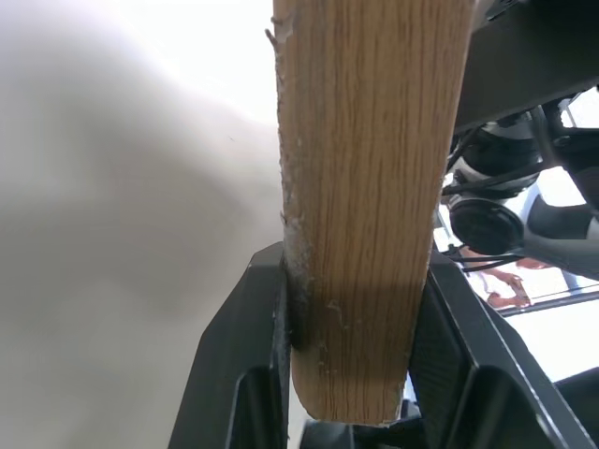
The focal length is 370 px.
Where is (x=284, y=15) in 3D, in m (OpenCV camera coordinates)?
(-0.002, -0.031, 0.053)

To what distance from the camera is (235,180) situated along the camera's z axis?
0.194 meters

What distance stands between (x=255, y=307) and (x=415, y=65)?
1.84 inches

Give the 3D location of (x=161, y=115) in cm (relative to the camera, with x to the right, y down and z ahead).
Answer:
(-6.3, -5.0, 16.7)

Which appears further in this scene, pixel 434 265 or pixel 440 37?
pixel 434 265

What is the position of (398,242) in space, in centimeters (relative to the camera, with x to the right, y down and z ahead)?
(1.7, 0.3, 6.4)

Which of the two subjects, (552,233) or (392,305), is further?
(552,233)

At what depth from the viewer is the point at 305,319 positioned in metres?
0.075

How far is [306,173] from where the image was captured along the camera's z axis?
0.061 meters

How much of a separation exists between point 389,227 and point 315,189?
14 millimetres

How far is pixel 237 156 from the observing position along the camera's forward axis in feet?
0.656

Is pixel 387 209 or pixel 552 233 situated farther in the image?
pixel 552 233

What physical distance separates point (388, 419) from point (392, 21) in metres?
0.085

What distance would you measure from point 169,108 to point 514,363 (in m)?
0.167

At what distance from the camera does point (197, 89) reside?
7.46 inches

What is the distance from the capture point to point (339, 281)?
0.225 ft

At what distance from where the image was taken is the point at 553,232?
0.314m

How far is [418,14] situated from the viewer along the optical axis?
5.2 cm

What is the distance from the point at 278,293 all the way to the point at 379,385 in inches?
1.41

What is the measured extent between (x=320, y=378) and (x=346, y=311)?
0.074ft

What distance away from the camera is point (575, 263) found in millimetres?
315

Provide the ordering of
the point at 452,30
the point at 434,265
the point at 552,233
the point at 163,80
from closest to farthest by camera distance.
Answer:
the point at 452,30
the point at 434,265
the point at 163,80
the point at 552,233

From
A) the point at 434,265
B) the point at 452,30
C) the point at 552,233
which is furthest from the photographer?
the point at 552,233
